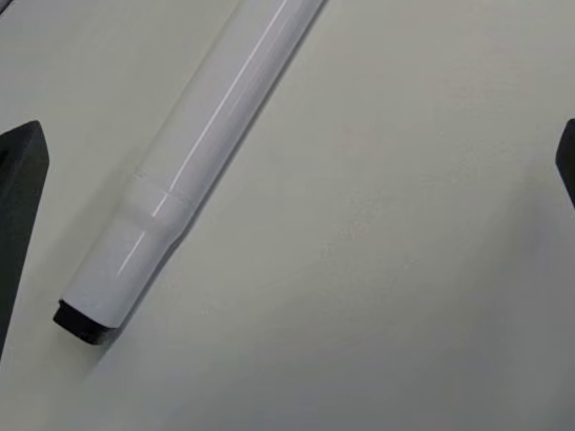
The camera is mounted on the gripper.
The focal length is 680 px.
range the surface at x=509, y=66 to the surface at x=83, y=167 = 10.9 centimetres
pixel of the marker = x=251, y=54
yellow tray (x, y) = Not in the image
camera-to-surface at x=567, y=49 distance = 16.8 centimetres
